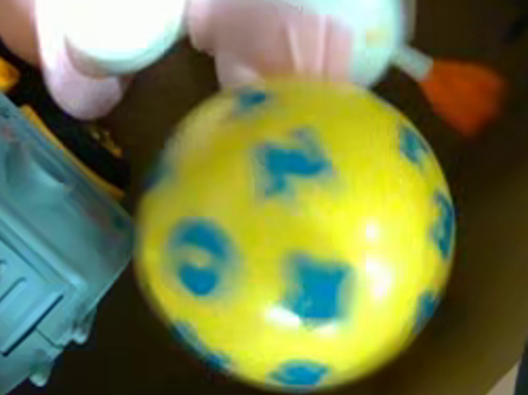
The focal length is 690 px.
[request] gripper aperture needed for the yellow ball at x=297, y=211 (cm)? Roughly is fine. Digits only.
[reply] 6
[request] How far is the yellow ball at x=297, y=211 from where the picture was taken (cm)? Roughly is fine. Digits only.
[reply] 12
